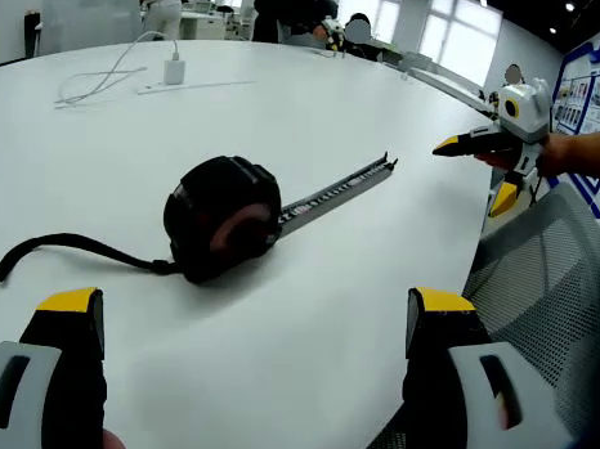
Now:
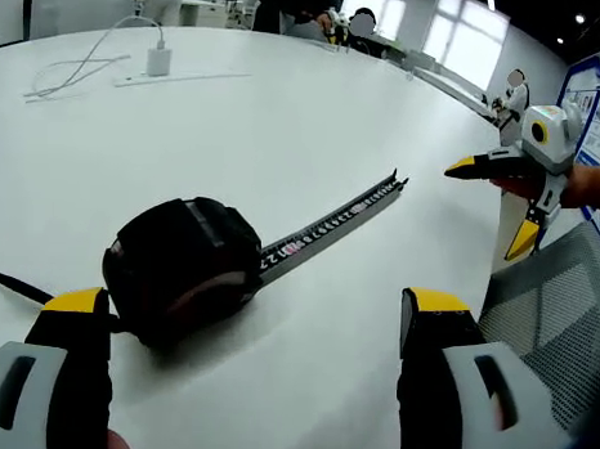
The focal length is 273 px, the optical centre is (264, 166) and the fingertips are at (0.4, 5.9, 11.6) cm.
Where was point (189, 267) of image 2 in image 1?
[235, 195]
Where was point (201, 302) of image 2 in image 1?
[237, 237]
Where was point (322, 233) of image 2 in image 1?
[325, 199]
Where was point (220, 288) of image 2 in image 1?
[252, 223]
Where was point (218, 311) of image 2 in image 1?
[248, 249]
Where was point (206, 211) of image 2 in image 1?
[242, 163]
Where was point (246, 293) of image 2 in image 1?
[270, 235]
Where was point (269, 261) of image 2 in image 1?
[285, 218]
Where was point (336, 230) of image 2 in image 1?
[337, 198]
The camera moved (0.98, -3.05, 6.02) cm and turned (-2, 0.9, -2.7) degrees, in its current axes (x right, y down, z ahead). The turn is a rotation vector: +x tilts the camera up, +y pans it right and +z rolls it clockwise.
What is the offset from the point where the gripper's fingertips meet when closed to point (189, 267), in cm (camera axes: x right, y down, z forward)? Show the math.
In image 1: (235, 195)
Lens distortion: too large to triangulate
Estimated depth ≈ 10.2 cm
Right of the camera ≈ -3.0 cm
Down from the camera ≈ 4.1 cm
Offset = (right, down, depth) - fingertips = (-3.0, 4.1, 10.2) - (0.4, 5.9, 11.6) = (-3.4, -1.8, -1.4) cm
Would the fingertips close on that exact spot? maybe
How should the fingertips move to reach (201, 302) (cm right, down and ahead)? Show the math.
In image 1: (237, 237)
Lens distortion: too large to triangulate
Estimated depth ≈ 12.1 cm
Right of the camera ≈ -3.1 cm
Down from the camera ≈ 6.8 cm
Offset = (right, down, depth) - fingertips = (-3.1, 6.8, 12.1) - (0.4, 5.9, 11.6) = (-3.5, 0.9, 0.5) cm
Would the fingertips close on that exact spot? maybe
